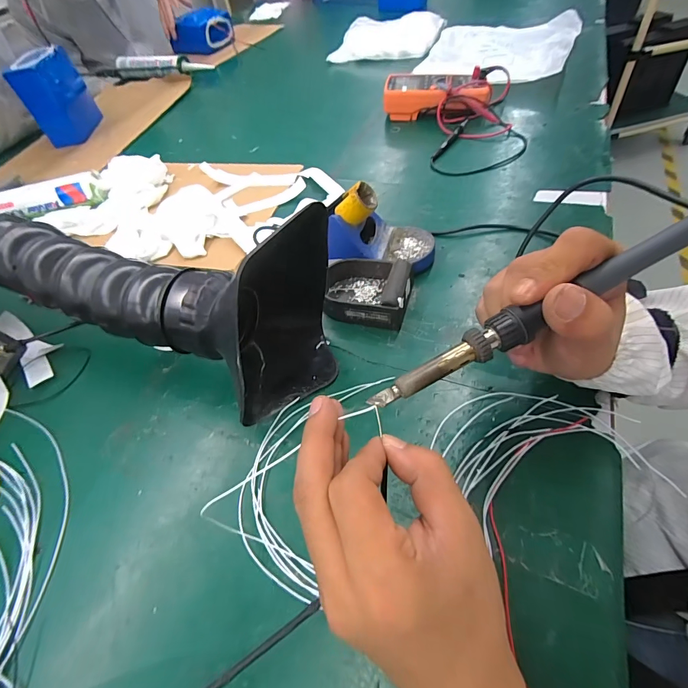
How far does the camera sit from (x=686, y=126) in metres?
1.606

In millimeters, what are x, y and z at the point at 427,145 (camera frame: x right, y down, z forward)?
(142, -337, 638)

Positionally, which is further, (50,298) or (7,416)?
(7,416)

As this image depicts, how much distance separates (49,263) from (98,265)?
48mm

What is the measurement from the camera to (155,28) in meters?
1.234

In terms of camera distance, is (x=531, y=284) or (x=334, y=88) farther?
(x=334, y=88)

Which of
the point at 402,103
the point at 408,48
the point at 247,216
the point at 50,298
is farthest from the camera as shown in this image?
the point at 408,48

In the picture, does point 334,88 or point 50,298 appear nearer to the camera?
point 50,298

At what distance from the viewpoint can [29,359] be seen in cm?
44.2

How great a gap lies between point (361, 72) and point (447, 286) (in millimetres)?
757

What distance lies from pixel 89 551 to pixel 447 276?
1.413 ft

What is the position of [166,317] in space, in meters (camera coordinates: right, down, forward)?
(-0.154, -0.023, 0.328)

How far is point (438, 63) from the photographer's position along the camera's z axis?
0.806 metres

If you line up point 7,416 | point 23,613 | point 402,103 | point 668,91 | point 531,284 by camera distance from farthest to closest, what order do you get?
point 668,91, point 402,103, point 7,416, point 23,613, point 531,284

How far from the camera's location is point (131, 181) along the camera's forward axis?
620 mm

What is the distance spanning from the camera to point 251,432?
1.150ft

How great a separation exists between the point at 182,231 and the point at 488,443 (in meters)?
0.480

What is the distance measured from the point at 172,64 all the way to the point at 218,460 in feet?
3.429

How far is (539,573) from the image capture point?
0.251 meters

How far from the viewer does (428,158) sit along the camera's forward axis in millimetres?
606

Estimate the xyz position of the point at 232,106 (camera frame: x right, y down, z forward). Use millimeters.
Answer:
(-243, -519, 823)

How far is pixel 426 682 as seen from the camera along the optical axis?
0.158 meters

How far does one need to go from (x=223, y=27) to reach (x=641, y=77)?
60.07 inches
